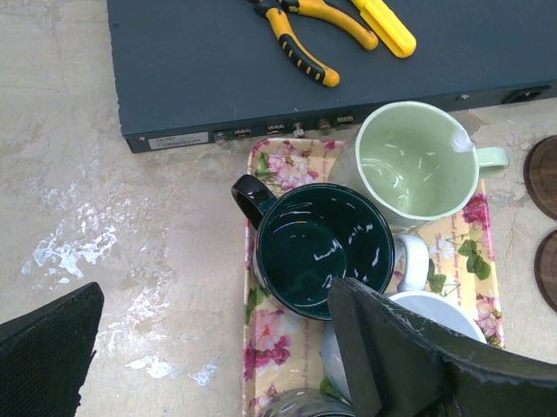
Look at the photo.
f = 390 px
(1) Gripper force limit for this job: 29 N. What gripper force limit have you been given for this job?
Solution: The gripper force limit for this job is 29 N.
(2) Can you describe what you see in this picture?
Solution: Several mugs and a glass sit on a floral tray on a worn, pale surface, next to a dark flat electronic device with yellow-handled tools on top and brown round pieces off to the right.
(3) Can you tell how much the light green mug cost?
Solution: No, the photo can't show that
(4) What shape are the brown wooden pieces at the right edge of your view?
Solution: Round, like discs
(5) How far forward until the jaws are level with the tray at (x=278, y=167)? Tell me briefly.
Solution: Looks like 18.9 cm.
